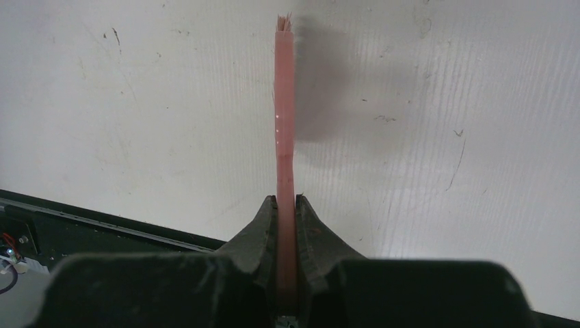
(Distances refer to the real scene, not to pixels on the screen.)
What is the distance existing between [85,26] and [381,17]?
0.313 metres

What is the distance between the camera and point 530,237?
0.251 meters

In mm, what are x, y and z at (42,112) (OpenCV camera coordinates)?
(-327, -69, 390)

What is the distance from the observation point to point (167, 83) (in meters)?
0.315

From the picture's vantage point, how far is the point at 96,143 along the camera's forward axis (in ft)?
1.238

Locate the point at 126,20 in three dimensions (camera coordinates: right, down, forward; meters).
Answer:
(-0.169, -0.149, 0.305)

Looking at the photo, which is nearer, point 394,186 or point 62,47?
point 394,186

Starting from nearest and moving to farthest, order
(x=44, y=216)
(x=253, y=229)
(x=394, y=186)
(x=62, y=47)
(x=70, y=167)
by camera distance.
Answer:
(x=253, y=229) → (x=394, y=186) → (x=62, y=47) → (x=70, y=167) → (x=44, y=216)

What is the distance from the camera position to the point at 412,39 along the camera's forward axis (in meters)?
0.231

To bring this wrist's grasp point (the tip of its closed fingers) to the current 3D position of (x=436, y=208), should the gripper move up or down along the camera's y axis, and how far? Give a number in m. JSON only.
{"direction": "down", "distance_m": 0.023}

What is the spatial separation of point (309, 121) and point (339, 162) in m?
0.048

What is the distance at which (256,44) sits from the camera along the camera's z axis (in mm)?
271

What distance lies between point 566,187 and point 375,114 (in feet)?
0.526

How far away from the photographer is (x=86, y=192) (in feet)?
1.367

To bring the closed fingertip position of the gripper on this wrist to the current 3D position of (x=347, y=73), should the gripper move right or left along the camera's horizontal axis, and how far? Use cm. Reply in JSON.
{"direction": "right", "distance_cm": 5.2}

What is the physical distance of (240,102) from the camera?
29.5 centimetres

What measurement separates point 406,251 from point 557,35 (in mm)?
210

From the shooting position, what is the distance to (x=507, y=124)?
9.03 inches

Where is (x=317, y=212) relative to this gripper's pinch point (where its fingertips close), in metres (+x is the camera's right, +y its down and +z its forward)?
(0.032, 0.032, 0.159)

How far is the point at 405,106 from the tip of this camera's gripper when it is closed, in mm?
156

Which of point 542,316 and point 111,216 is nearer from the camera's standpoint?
point 542,316

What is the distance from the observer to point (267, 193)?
321 mm

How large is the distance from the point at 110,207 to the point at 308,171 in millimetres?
298

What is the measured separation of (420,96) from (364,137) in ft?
0.189

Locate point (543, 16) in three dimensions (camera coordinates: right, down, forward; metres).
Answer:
(0.177, -0.102, 0.202)

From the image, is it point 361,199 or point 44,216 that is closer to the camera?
point 361,199

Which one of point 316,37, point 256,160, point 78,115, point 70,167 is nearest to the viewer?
point 316,37
